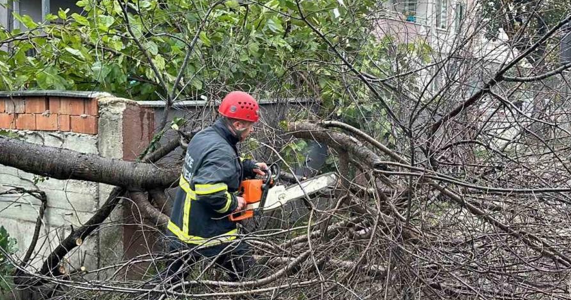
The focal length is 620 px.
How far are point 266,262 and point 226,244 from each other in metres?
0.26

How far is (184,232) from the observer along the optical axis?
3.66 meters

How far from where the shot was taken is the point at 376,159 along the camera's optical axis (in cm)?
383

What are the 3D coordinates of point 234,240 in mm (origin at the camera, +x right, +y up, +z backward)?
(-273, -480, -3302)

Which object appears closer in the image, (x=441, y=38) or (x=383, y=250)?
(x=383, y=250)

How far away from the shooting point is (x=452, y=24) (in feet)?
16.9

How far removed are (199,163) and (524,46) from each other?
3.02 metres

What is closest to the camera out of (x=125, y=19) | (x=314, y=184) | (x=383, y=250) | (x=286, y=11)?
(x=383, y=250)

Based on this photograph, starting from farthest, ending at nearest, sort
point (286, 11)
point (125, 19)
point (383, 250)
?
point (286, 11) → point (125, 19) → point (383, 250)

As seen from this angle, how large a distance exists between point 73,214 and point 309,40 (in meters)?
2.59

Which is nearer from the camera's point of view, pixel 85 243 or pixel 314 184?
pixel 314 184

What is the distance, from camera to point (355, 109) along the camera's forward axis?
5.38 metres

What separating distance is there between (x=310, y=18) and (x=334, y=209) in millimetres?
2966

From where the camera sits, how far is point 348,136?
173 inches

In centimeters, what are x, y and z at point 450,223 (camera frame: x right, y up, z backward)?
(89, -40, -333)

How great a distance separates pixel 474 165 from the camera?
130 inches

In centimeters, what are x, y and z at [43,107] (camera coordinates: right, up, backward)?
(-189, 33, -488)

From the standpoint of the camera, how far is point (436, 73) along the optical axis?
3.77 meters

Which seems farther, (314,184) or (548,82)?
(548,82)

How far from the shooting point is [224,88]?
494 cm

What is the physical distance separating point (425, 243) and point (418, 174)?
342mm

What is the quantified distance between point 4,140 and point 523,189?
317 cm

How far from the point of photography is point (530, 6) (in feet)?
16.4
